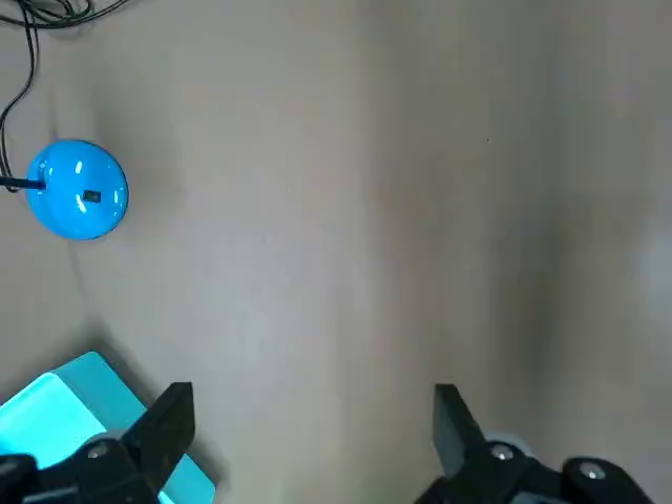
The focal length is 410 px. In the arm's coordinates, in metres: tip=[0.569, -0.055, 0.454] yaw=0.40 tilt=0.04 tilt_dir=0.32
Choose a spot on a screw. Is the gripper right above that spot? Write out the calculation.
Screw: at (589, 469)
Going straight down, the gripper lands at: (324, 252)
Gap right in the image ≈ 0.062 m
Gap up in the image ≈ 0.013 m, after correcting for the viewing angle (in raw pixels, the point is below the landing spot)
Image right, in the arm's axes = (cos(yaw), sin(yaw)) = (cos(0.40), sin(0.40)) = (0.921, 0.389)
Image up, in the arm's axes = (-sin(yaw), cos(yaw)) = (-0.389, 0.921)
Move = gap right × image right + gap up × image up = 0.062 × (0.921, 0.389) + 0.013 × (-0.389, 0.921) = (0.052, 0.036) m
New position = tip + move = (0.569, -0.055) + (0.052, 0.036) = (0.621, -0.019) m
Length of the move = √(0.052² + 0.036²) = 0.063 m
Lined up (within 0.02 m)? 0.063 ≥ 0.02, so no
